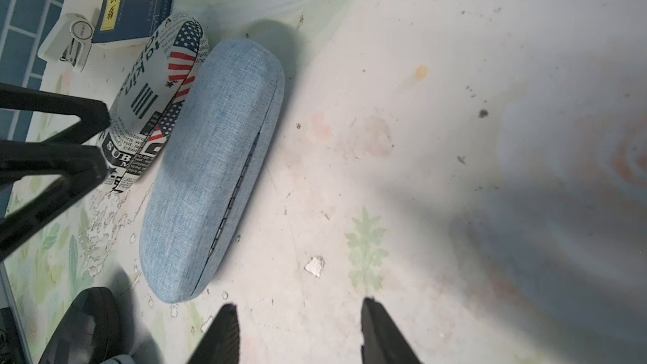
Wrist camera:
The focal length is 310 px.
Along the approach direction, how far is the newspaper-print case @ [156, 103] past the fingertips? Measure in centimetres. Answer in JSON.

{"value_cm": 13.7}

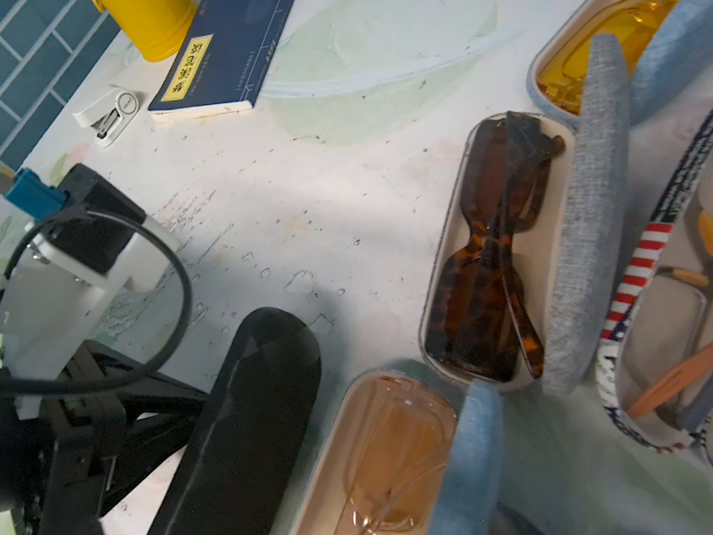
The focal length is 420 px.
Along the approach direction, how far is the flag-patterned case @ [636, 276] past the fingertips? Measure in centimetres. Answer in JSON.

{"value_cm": 9.0}

